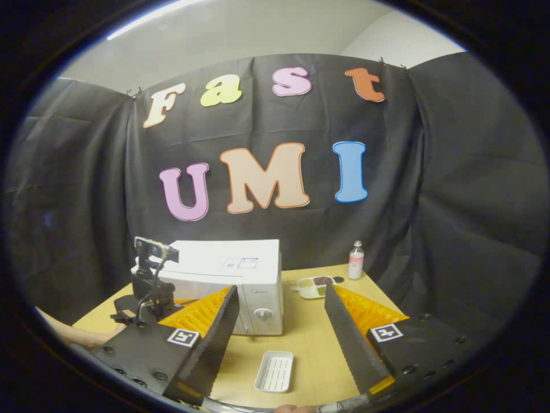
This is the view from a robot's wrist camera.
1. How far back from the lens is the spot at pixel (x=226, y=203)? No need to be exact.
83 centimetres
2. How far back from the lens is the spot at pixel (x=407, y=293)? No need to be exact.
80 centimetres
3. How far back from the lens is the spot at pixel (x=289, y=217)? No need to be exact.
82 centimetres
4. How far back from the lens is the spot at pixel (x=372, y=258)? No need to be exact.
83 centimetres
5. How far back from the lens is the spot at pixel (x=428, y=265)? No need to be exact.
67 centimetres
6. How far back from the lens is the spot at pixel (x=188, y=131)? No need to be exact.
77 centimetres
